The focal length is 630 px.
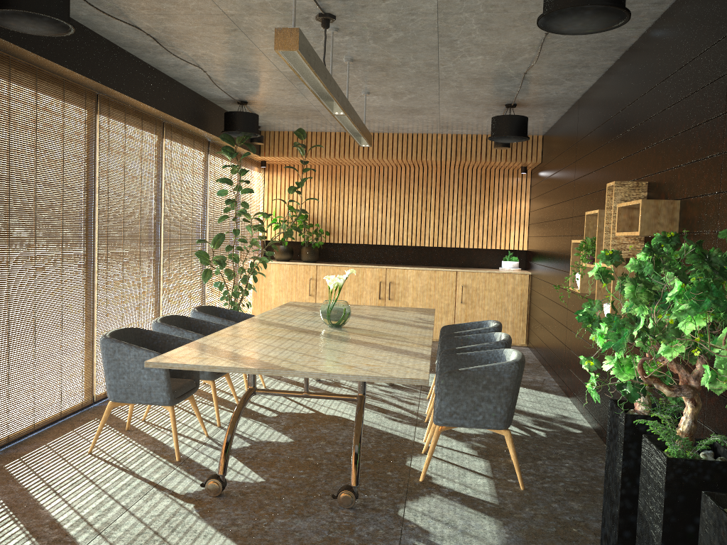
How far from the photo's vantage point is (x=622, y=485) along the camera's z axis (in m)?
3.38

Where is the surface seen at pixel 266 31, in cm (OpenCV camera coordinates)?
(-83, -206, 537)

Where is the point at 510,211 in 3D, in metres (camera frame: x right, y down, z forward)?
(2.63, -1.10, 11.29)

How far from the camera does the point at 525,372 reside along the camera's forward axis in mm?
8598

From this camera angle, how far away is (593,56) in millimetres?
5738

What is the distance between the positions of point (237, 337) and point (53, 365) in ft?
5.93

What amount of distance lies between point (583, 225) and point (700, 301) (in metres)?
4.95

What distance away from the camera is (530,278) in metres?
10.7

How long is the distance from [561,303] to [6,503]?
20.6ft

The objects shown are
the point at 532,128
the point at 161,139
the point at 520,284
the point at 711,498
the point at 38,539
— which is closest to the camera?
the point at 711,498

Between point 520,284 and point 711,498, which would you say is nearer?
point 711,498

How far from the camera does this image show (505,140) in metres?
7.83

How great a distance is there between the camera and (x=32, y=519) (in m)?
3.81

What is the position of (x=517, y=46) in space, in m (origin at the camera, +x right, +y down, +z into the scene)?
(1.36, -1.99, 5.53)

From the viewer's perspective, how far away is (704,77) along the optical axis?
3.80 m

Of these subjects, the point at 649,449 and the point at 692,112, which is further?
the point at 692,112

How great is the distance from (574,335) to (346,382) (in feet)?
8.89

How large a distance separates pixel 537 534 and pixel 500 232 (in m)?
7.94

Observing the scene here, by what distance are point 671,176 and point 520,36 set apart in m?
1.82

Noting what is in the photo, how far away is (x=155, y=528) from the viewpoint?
3.75 metres

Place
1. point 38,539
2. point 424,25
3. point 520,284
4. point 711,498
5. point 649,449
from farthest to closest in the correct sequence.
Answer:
point 520,284
point 424,25
point 38,539
point 649,449
point 711,498

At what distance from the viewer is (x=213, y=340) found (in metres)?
4.88
